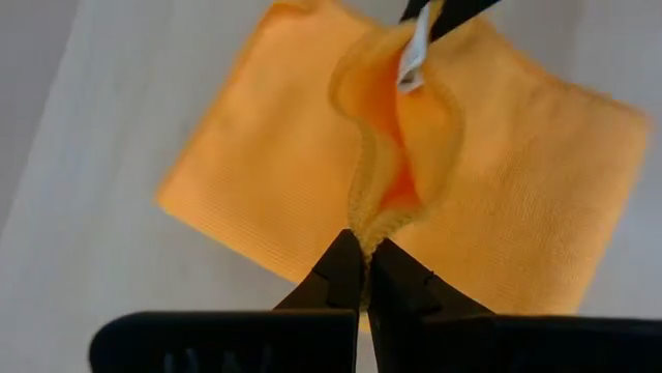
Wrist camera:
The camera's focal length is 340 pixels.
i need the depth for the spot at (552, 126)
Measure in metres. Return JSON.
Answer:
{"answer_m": 0.183}
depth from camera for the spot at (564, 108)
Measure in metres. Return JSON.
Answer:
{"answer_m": 0.185}
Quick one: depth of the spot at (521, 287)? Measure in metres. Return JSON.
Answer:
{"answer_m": 0.170}
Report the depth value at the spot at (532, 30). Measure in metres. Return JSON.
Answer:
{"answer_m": 0.200}
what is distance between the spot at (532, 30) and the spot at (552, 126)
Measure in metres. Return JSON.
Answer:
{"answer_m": 0.064}
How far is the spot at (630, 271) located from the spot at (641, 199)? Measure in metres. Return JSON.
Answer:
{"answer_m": 0.044}
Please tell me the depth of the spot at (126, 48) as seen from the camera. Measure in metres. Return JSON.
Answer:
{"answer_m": 0.181}
